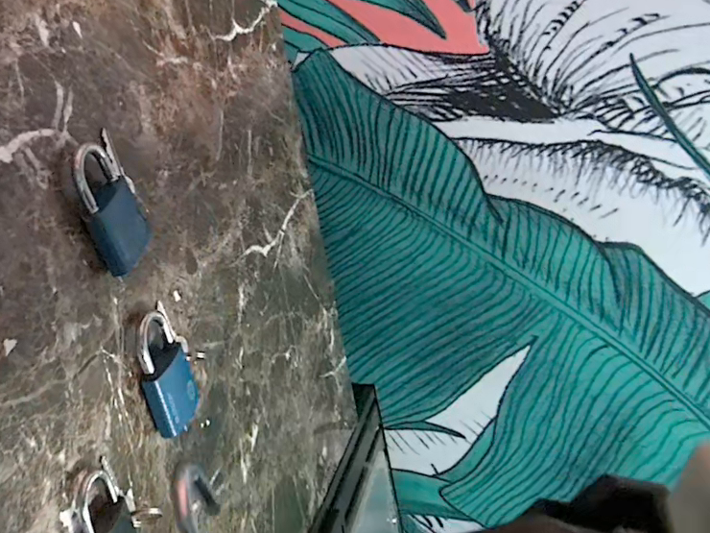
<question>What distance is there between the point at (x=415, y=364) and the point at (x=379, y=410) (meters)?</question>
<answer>0.071 meters</answer>
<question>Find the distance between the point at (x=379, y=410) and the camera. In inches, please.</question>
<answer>32.2 inches</answer>
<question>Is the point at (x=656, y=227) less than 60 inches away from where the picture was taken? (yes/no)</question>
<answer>Yes</answer>
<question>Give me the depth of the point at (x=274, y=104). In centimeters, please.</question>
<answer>60.3 centimeters</answer>
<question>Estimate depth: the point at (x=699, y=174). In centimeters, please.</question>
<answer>69.8 centimeters</answer>
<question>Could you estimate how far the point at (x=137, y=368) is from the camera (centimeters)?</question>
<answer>33.4 centimeters</answer>
